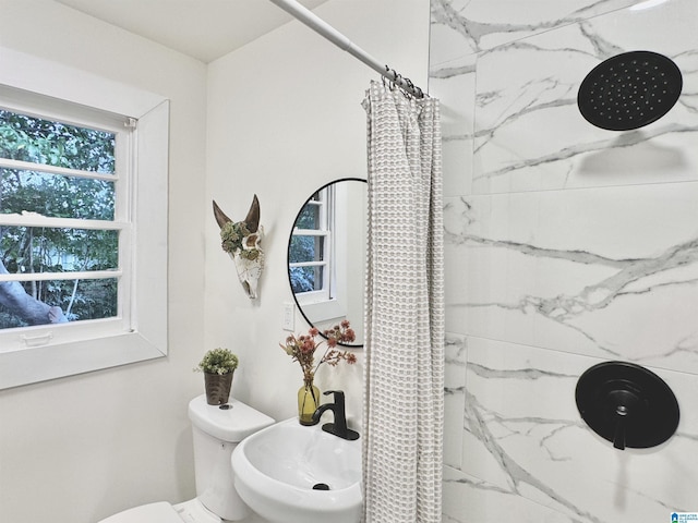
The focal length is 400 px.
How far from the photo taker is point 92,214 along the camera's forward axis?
1778 millimetres

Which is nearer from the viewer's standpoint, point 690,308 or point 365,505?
point 690,308

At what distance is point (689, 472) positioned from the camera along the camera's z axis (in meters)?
0.87

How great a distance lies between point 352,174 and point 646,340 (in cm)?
102

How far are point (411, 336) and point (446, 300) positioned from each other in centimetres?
32

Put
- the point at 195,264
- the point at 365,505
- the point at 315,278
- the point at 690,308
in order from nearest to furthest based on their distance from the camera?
the point at 690,308
the point at 365,505
the point at 315,278
the point at 195,264

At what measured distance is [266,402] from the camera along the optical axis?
5.89ft

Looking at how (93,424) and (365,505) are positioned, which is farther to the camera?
(93,424)

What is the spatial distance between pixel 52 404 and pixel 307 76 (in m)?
1.68

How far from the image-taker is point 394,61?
1.35 metres

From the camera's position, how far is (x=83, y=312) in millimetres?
1754

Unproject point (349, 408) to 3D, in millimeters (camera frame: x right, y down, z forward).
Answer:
(2, 540, 1466)

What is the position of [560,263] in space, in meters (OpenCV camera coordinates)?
(0.55, 0.00, 1.03)

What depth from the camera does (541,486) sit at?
41.4 inches

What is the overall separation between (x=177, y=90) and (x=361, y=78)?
1.04m

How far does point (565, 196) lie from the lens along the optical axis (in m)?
1.02

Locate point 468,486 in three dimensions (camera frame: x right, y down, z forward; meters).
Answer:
(0.35, 0.67, 1.18)

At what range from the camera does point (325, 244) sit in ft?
5.11

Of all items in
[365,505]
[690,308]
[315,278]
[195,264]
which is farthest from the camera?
[195,264]

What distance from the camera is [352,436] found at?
1374 millimetres

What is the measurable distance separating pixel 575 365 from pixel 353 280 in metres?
0.74

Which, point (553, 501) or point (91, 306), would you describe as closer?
point (553, 501)

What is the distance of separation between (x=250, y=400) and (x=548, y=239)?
57.8 inches
